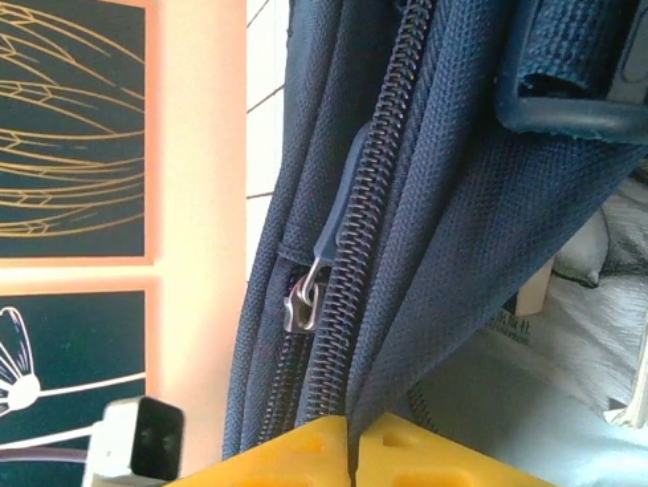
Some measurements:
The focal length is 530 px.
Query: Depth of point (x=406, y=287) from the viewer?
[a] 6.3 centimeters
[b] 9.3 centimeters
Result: [b]
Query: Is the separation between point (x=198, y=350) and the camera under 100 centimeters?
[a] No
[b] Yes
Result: [b]
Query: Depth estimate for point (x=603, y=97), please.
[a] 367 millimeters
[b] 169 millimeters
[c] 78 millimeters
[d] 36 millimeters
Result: [c]
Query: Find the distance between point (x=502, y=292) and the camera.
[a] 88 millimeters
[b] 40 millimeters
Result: [a]
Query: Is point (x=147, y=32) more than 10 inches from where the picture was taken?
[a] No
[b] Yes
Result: [b]
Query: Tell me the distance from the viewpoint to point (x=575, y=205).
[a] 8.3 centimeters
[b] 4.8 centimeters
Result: [a]
